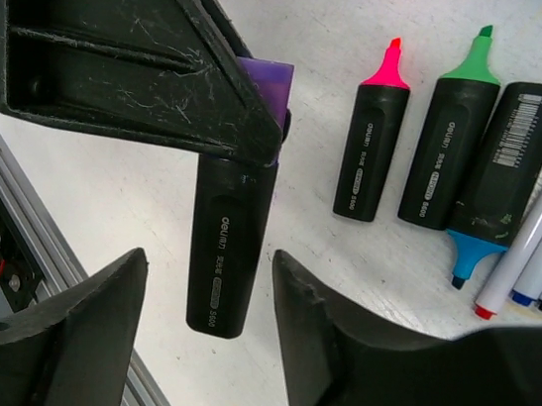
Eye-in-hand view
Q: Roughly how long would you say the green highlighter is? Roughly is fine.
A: about 100 mm
